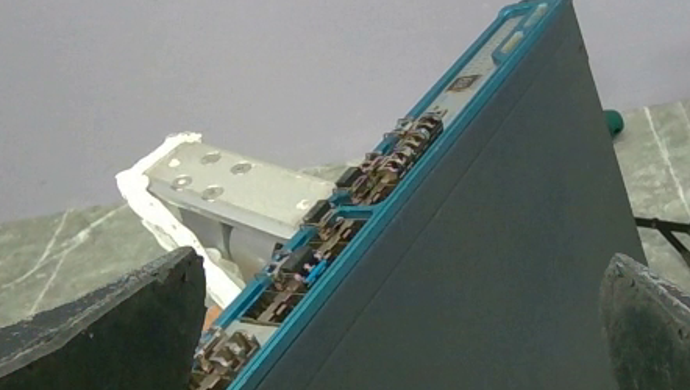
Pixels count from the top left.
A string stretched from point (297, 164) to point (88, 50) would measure 23 centimetres.
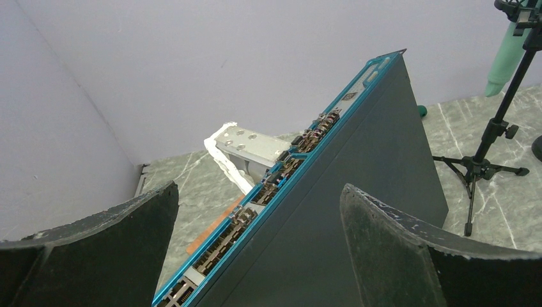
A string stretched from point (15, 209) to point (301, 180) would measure 43 centimetres.
